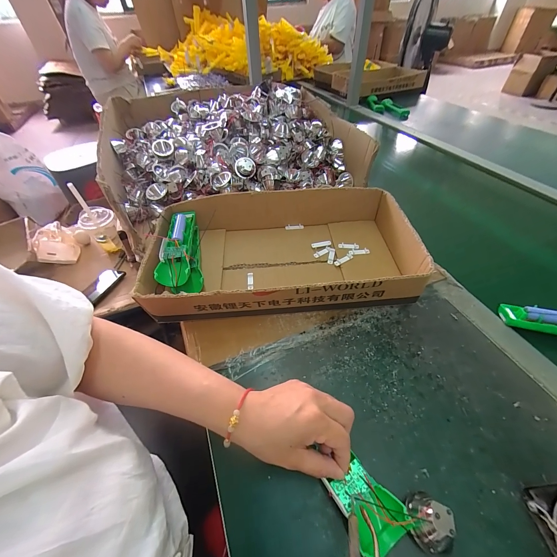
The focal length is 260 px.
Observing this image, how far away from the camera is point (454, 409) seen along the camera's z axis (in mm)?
298

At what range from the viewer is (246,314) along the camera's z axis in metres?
0.39

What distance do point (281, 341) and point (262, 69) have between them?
99.6 cm

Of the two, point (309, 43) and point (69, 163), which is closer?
point (309, 43)

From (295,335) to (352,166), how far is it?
1.280ft

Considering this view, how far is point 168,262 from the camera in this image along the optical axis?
1.286ft

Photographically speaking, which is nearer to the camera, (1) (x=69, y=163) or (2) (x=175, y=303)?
(2) (x=175, y=303)

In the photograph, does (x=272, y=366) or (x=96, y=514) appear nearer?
(x=96, y=514)

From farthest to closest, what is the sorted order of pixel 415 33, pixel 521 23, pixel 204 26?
pixel 521 23 → pixel 415 33 → pixel 204 26

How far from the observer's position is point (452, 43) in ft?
5.67

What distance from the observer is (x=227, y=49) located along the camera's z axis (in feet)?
2.69

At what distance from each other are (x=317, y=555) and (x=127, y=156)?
67.7cm

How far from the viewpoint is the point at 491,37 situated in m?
1.74

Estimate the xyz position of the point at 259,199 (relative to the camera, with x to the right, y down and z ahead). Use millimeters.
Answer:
(-35, -141, 461)

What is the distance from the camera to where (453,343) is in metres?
0.35

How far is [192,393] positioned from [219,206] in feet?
1.07

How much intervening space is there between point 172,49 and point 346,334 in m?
1.20

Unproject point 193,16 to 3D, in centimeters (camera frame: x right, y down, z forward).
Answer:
(-26.2, -81.2, 80.4)

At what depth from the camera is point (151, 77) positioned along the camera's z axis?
1.03m

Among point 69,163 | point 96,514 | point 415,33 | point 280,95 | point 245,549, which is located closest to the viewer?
point 96,514

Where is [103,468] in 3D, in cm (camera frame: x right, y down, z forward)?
(-12.9, 13.9, 19.0)

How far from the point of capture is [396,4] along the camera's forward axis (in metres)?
1.59

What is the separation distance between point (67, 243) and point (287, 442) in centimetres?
76.6
